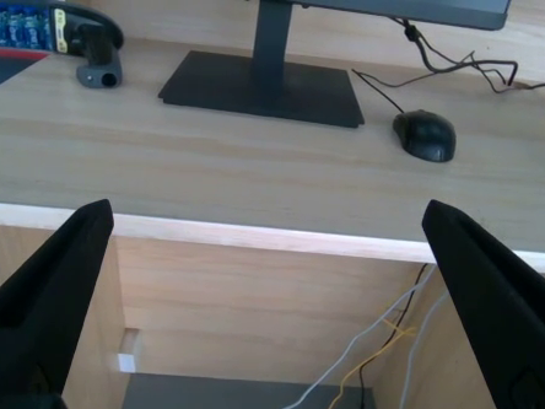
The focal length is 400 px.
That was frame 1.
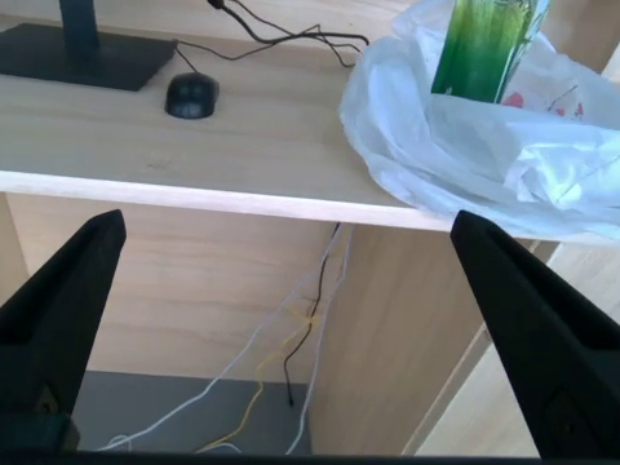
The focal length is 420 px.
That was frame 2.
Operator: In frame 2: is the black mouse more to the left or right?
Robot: Left.
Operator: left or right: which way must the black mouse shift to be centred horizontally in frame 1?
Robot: Left.
